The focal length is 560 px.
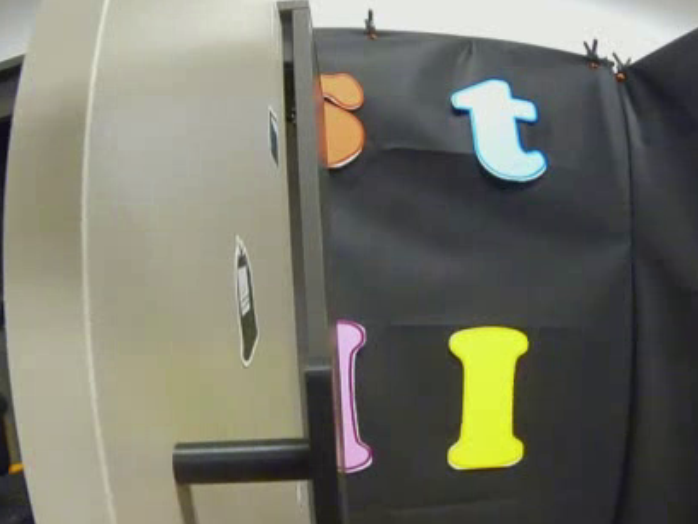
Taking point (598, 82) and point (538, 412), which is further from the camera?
point (598, 82)

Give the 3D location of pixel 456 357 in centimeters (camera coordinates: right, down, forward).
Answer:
(20.3, 19.9, 100.1)

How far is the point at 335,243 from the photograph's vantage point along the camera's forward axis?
3.380 feet

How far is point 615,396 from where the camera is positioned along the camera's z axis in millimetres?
1000

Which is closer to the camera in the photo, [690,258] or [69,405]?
[69,405]

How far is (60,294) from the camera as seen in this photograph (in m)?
0.080

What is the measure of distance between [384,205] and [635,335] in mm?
593

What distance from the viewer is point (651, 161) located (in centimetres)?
105.4

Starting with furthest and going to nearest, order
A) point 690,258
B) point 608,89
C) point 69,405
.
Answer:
point 608,89 > point 690,258 > point 69,405

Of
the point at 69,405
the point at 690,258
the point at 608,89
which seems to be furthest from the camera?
the point at 608,89

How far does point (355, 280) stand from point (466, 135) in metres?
0.420

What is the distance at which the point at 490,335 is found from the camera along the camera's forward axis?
1014 millimetres

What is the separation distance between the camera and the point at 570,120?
1.133 metres

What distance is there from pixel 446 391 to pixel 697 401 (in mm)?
487

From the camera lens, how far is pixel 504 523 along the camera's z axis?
93.6 cm

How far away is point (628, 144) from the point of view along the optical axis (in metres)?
1.124

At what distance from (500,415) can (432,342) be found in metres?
0.210

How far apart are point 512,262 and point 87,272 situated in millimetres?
1032

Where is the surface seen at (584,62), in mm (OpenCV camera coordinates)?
(557, -589, 1185)

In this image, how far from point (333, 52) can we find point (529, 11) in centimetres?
53.7

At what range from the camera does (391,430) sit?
0.965m

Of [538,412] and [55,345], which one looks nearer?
[55,345]

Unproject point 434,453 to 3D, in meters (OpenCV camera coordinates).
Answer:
(0.164, 0.402, 0.961)
